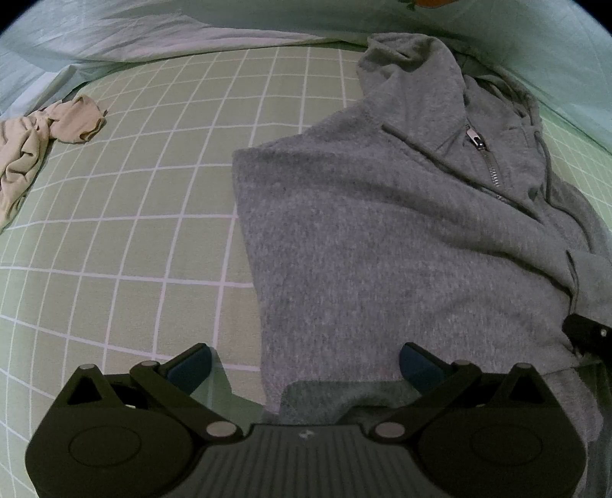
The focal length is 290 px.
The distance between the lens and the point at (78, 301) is 152mm.
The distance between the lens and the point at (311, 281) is 147mm.
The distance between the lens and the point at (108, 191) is 186mm.
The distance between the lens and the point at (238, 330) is 150mm.
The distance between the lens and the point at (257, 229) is 167mm.
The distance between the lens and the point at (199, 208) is 178mm.
